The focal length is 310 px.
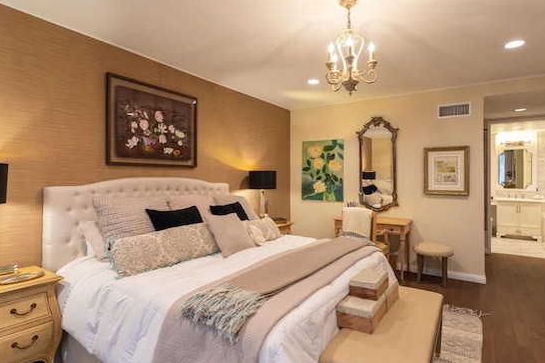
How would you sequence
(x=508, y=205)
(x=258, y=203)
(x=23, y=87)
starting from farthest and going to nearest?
(x=508, y=205)
(x=258, y=203)
(x=23, y=87)

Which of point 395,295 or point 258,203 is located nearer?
point 395,295

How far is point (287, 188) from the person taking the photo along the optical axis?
209 inches

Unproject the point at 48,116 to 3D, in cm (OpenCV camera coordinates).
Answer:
(-170, -50, 245)

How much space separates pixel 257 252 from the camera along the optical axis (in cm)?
267

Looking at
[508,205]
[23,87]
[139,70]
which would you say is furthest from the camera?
[508,205]

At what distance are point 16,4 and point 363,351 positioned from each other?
312 cm

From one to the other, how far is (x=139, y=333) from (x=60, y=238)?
1218 mm

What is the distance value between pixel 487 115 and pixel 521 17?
127 inches

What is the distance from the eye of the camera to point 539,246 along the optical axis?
5774mm

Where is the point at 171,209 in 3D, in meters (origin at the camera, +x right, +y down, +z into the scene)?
(-0.90, 0.25, 2.86)

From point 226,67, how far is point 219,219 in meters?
1.67

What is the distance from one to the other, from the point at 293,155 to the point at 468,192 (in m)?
2.67

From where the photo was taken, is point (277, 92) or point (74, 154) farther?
point (277, 92)

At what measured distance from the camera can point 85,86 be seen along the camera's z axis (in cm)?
267

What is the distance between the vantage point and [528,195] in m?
6.67

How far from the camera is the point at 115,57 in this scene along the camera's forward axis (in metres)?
2.87

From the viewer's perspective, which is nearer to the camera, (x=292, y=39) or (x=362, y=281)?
(x=362, y=281)

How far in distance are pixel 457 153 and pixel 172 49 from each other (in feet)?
11.7

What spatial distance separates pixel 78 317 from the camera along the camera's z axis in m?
2.01

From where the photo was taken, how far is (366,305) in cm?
174

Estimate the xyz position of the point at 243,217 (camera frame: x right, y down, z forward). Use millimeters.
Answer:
(-295, 379, 3307)

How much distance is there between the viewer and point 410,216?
4316mm
